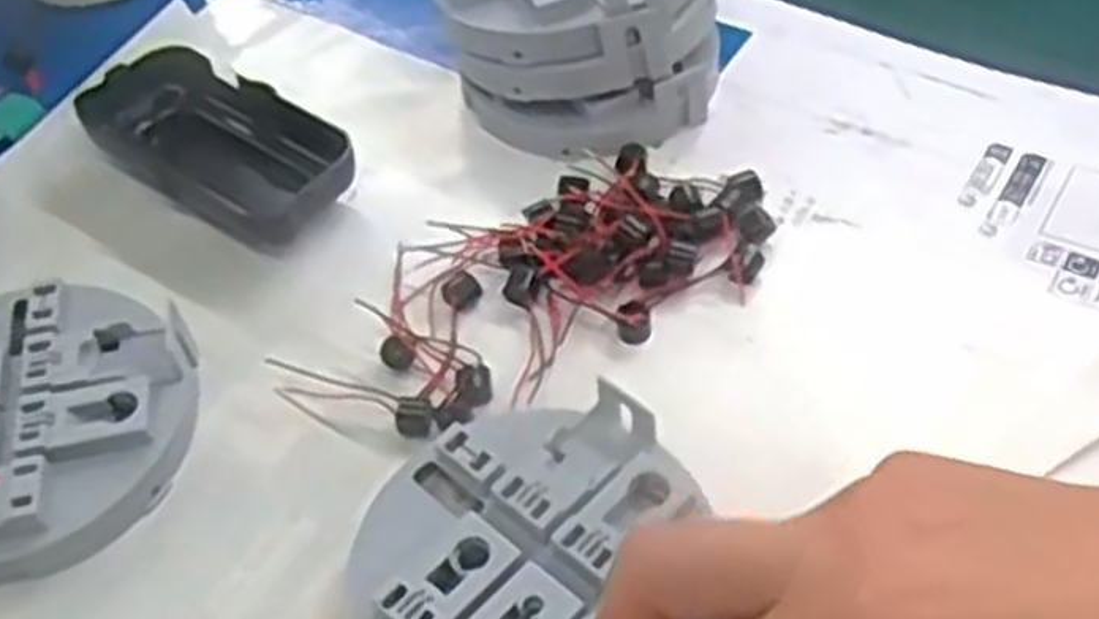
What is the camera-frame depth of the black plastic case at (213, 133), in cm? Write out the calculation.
Edge pixels: (105, 72), (329, 205)
Real size across the view ~ 9.8 cm
Size in pixels = sqrt((329 - 105)**2 + (205 - 72)**2) = 261 px
Focal length ~ 1240 px
Distance from the camera = focal length * real size / size in pixels = 1240 * 9.8 / 261 = 46.6 cm
